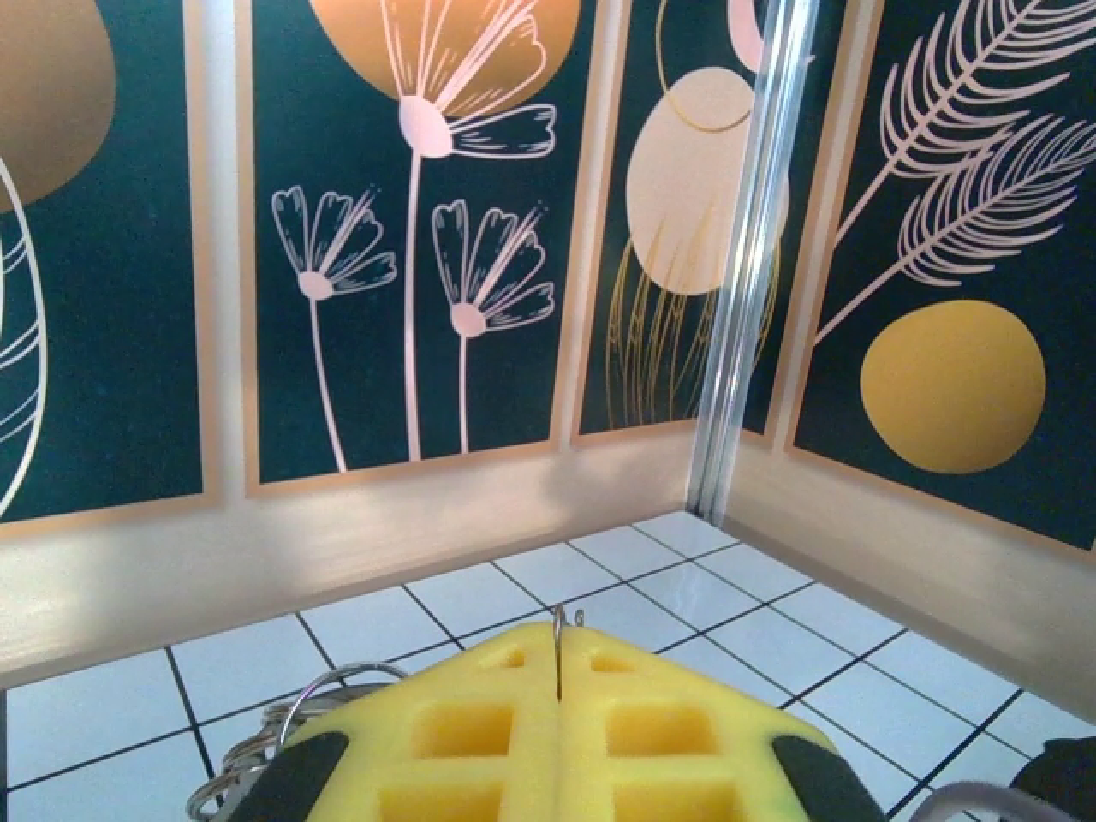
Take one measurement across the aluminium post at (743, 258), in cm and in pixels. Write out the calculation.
Actual size ≈ 5.4 cm
Endpoints: (727, 256), (771, 264)
Size in pixels = sqrt((771 - 727)^2 + (264 - 256)^2) = 45 px
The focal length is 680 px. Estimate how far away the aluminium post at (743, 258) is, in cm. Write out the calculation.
Depth = focal length * actual size / size in pixels = 680 * 5.4 / 45 = 81.6 cm
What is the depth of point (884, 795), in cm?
45.3
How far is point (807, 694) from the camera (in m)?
0.548
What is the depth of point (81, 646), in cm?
50.8
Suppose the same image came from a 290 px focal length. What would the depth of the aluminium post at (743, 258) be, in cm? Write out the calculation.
Depth = focal length * actual size / size in pixels = 290 * 5.4 / 45 = 34.8 cm
